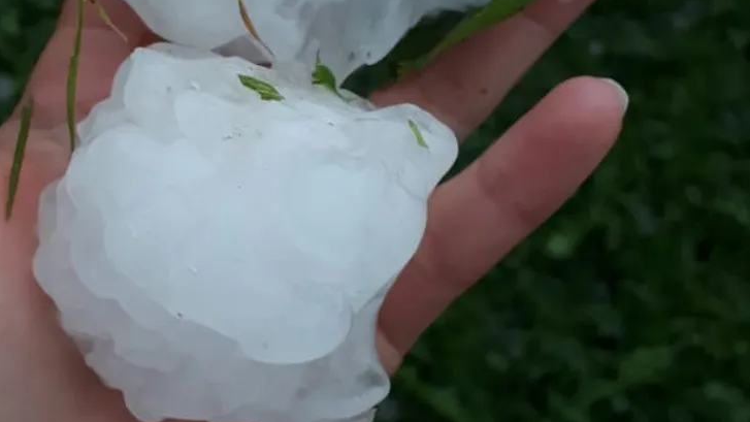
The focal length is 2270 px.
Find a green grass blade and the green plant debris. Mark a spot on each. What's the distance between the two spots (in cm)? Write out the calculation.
Green grass blade: at (75, 61), depth ≈ 34.9 cm
Green plant debris: at (19, 154), depth ≈ 35.0 cm
Gap across the image ≈ 1.7 cm
Depth gap = 35.0 - 34.9 = 0.1 cm
Distance = √(gap across the image² + depth gap²) = √(1.7² + 0.1²) = 1.7 cm
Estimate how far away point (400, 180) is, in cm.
35.2
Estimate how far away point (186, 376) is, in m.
0.348
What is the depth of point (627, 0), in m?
0.535
